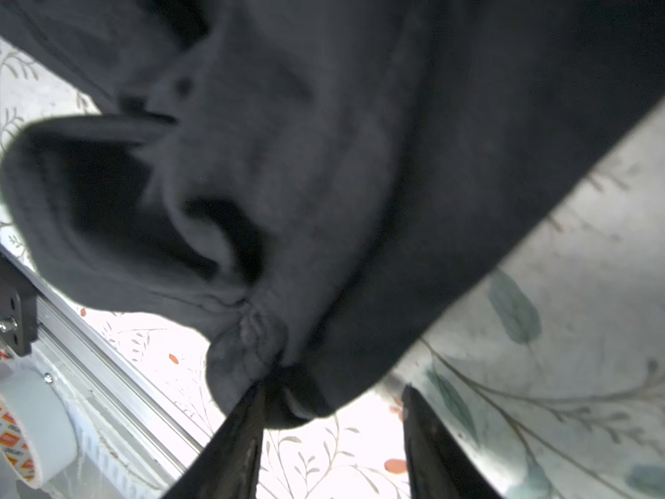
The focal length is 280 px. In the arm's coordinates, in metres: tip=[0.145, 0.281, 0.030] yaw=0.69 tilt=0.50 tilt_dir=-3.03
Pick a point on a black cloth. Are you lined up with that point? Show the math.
Black cloth: pixel (324, 156)
Going straight down, the gripper lands at: (346, 378)
Error right in the image ≈ 0.000 m
Error up in the image ≈ 0.075 m
Image right, in the arm's axes = (cos(yaw), sin(yaw)) = (cos(0.69), sin(0.69)) = (0.771, 0.637)
Image up, in the arm's axes = (-sin(yaw), cos(yaw)) = (-0.637, 0.771)
Move = error right × image right + error up × image up = 0.000 × (0.771, 0.637) + 0.075 × (-0.637, 0.771) = (-0.048, 0.058) m
Target = tip + move = (0.145, 0.281) + (-0.048, 0.058) = (0.097, 0.339) m
Distance to move = √((-0.048)² + 0.058²) = 0.075 m
Lined up (within 0.02 m)? 0.075 ≥ 0.02, so no
